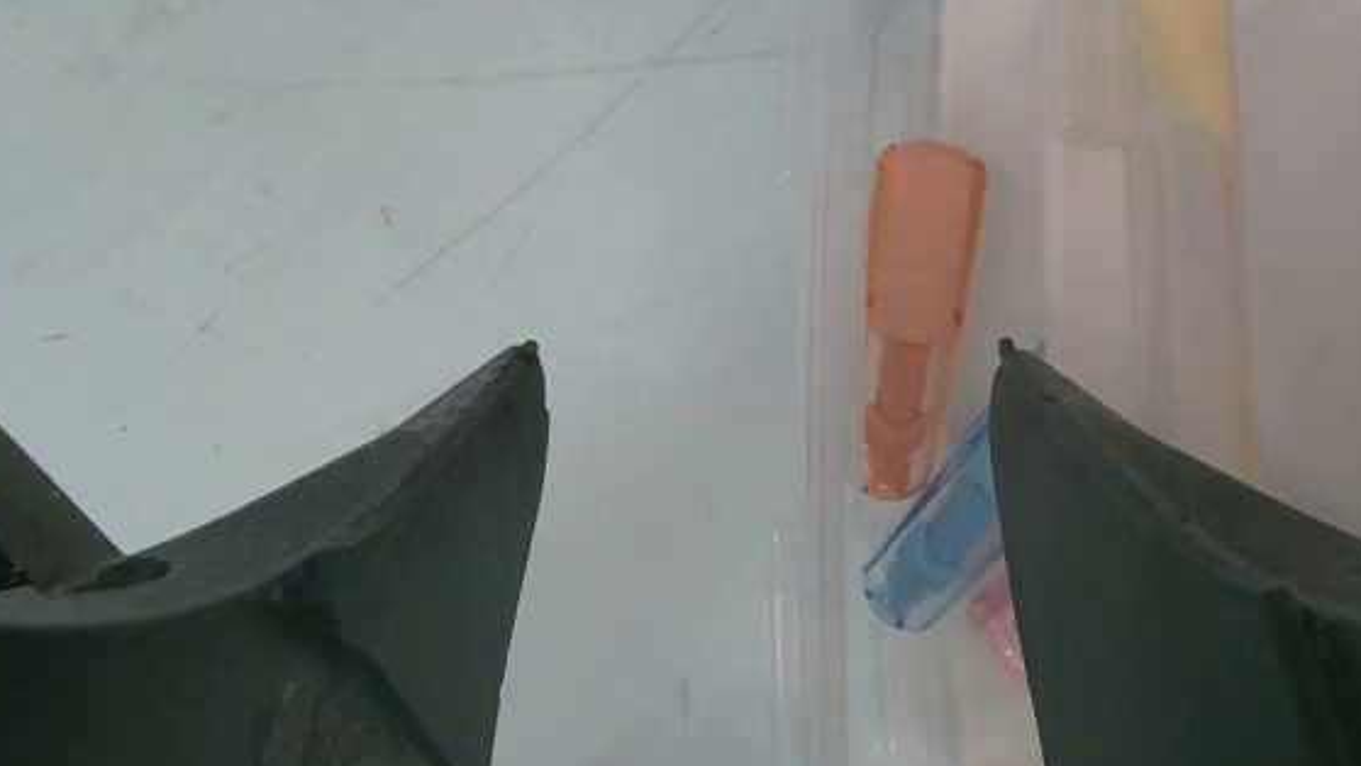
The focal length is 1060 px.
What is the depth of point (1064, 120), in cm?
20.5
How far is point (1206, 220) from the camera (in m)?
0.182
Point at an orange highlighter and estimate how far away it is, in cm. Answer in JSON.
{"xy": [925, 186], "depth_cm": 25.7}
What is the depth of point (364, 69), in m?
0.321
